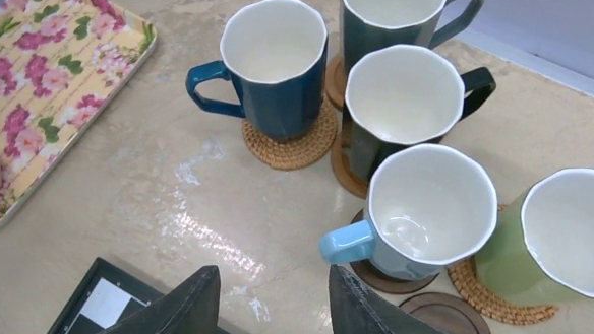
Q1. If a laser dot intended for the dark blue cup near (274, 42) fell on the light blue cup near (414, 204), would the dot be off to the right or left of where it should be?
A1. right

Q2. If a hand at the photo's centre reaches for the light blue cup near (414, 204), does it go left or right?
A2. right

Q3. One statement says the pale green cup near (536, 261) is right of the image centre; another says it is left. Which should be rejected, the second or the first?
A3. the second

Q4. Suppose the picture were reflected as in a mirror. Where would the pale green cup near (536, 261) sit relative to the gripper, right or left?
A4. left

